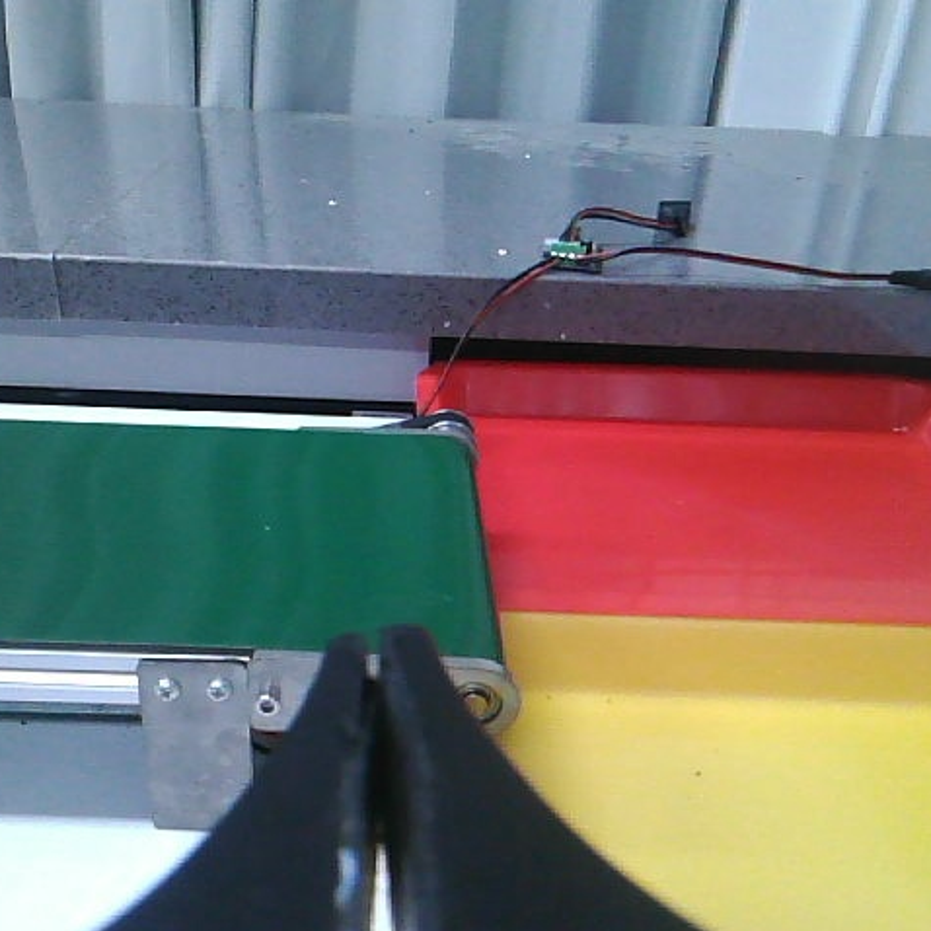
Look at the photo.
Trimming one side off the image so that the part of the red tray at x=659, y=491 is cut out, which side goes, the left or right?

right

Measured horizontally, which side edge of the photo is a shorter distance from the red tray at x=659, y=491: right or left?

right

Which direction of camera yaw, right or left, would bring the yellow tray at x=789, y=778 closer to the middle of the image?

right

